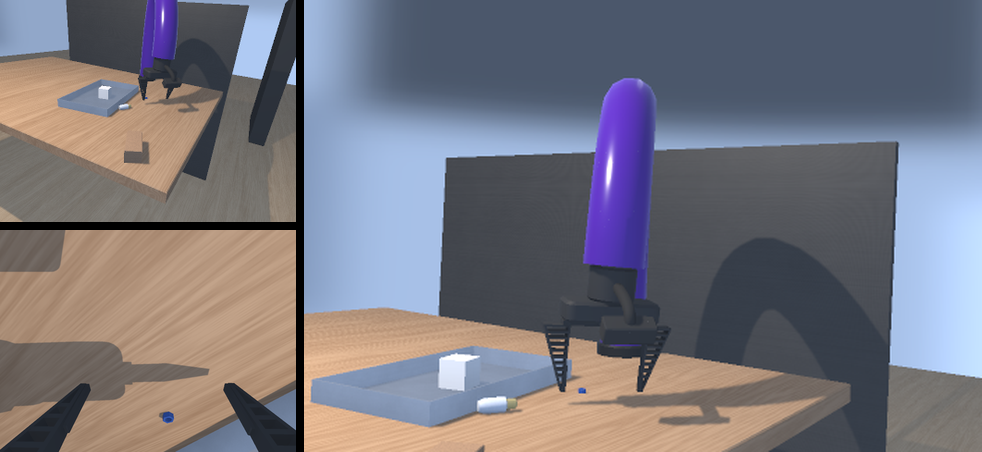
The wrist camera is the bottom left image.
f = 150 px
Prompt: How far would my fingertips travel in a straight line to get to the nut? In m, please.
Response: 0.052 m

